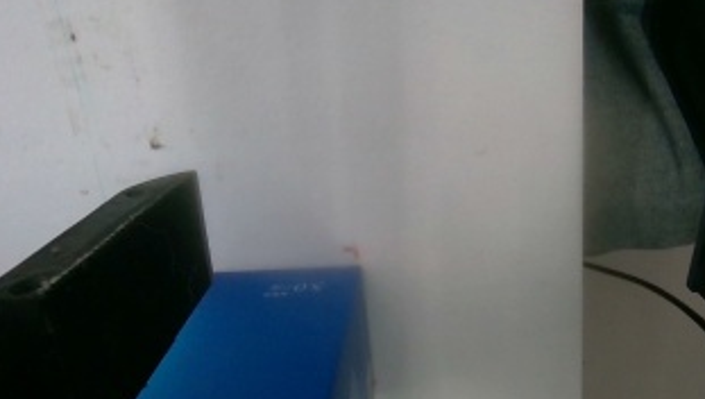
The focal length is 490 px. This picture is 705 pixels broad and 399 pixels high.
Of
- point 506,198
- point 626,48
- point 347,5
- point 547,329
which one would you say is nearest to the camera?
point 347,5

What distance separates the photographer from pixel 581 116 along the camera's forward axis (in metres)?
0.274

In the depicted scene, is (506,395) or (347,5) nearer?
(347,5)

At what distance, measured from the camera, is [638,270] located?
0.928 metres

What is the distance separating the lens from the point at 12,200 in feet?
1.085

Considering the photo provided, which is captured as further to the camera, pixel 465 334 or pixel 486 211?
pixel 465 334

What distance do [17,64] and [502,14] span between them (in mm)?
284

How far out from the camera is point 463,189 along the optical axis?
0.295m

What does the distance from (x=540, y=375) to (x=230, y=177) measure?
0.241 meters

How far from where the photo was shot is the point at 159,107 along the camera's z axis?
302 millimetres

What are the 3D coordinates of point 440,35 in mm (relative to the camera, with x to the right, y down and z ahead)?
(50, -93, 270)

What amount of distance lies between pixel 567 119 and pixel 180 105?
229 millimetres

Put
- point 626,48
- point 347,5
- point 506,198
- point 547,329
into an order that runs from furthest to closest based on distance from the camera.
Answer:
1. point 626,48
2. point 547,329
3. point 506,198
4. point 347,5

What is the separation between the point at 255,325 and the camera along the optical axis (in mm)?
263

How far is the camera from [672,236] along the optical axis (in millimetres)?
376

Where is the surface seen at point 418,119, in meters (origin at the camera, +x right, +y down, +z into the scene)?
(0.039, -0.048, 0.286)

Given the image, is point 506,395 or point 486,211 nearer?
point 486,211

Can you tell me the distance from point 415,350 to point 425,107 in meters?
0.161

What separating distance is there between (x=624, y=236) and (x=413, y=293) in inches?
7.54

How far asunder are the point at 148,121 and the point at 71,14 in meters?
0.072

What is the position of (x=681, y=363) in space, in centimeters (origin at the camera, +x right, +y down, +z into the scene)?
(70.4, 35.3, 100.4)

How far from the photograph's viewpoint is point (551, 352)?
320mm

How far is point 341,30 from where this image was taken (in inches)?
10.87
